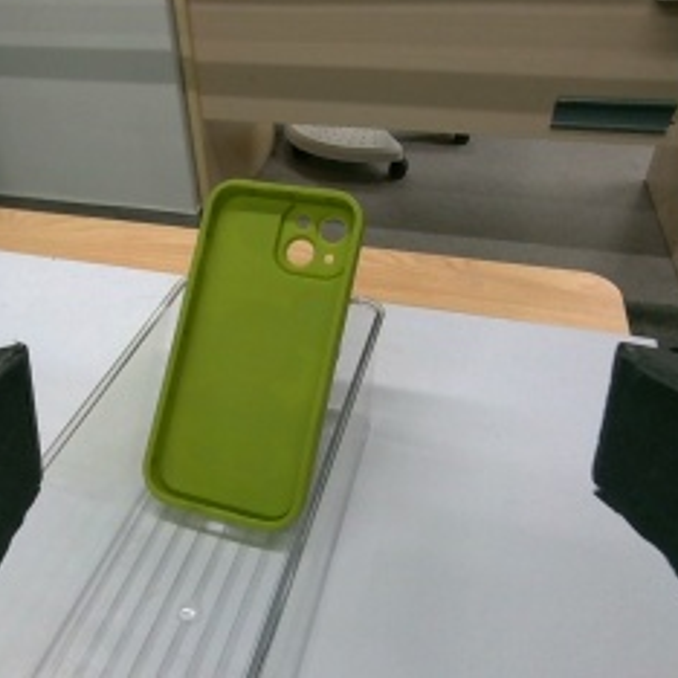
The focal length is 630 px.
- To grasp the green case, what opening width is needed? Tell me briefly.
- In reality, the green case is 7.6 centimeters wide.
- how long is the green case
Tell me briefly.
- The object referred to as the green case is roughly 15.6 centimeters long.
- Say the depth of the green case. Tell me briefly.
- Looking through the camera, the green case is about 29.9 centimeters away.
